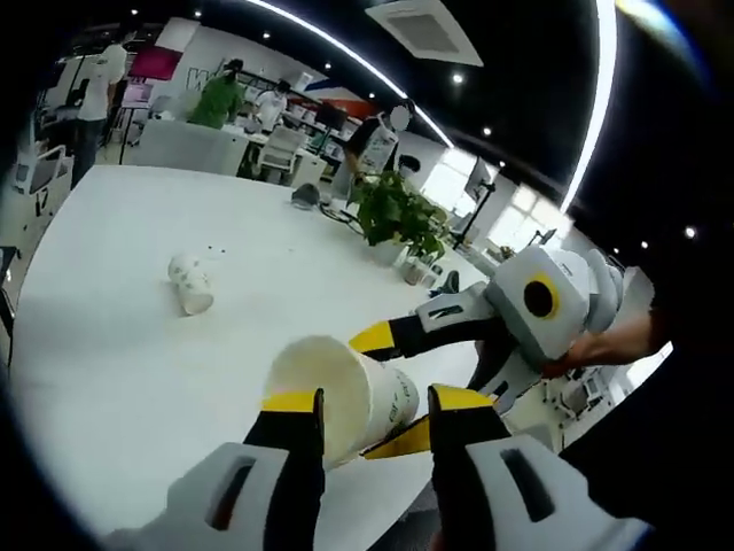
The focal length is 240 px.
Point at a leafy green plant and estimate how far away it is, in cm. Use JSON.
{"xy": [393, 212], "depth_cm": 76.0}
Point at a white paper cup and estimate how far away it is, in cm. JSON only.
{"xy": [371, 398], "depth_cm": 9.1}
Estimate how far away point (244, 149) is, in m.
2.182
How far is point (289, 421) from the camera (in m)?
0.075
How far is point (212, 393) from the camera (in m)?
0.238
